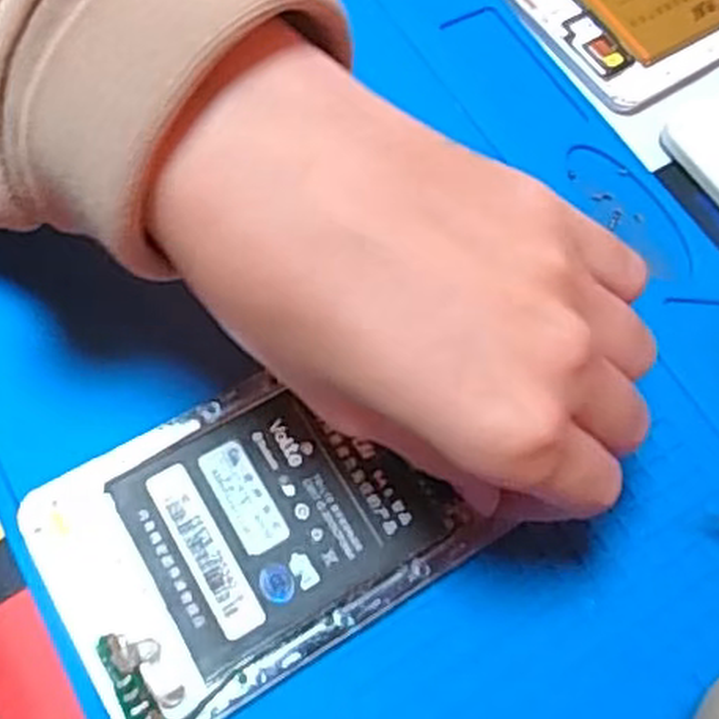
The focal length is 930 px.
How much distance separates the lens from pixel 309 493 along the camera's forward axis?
25.0 centimetres

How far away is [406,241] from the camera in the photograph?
17.8cm

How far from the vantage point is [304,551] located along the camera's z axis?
244 millimetres

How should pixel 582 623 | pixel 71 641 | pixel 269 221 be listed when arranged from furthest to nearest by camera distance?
pixel 582 623, pixel 71 641, pixel 269 221

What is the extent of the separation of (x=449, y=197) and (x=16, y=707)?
0.537ft

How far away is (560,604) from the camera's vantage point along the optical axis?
25.3cm

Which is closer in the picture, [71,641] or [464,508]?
[71,641]

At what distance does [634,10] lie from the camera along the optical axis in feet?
1.108

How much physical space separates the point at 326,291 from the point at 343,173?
0.075 feet

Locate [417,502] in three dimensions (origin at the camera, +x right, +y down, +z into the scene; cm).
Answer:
(1.5, 3.7, 25.4)

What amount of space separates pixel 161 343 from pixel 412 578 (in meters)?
0.096

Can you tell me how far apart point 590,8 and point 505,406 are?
214 mm

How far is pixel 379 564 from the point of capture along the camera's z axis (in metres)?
0.245

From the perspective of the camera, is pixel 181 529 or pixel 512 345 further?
pixel 181 529

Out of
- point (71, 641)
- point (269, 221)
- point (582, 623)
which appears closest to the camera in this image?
point (269, 221)

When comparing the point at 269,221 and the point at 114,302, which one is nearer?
the point at 269,221

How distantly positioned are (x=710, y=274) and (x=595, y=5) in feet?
0.368

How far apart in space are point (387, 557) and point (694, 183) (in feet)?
0.549

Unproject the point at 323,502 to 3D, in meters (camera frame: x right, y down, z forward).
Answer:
(-0.010, 0.037, 0.250)

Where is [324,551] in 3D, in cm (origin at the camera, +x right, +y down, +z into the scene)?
(-0.9, 4.9, 24.5)

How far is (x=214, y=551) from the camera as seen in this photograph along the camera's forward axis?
0.789 ft

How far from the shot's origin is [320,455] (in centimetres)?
25.5

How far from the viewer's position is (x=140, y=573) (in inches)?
9.26
